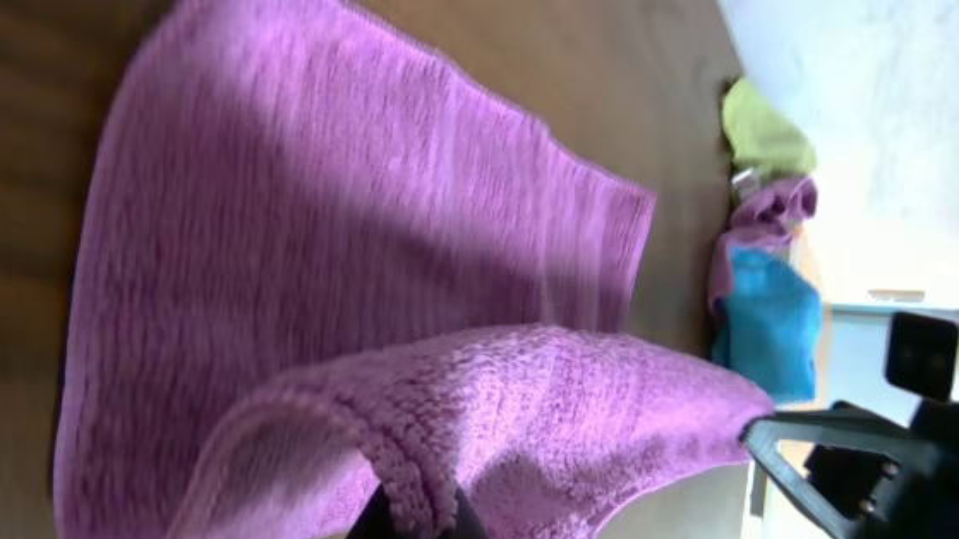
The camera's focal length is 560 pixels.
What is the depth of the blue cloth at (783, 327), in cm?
54.2
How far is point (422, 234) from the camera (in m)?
0.20
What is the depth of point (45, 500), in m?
0.11
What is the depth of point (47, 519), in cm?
11.5
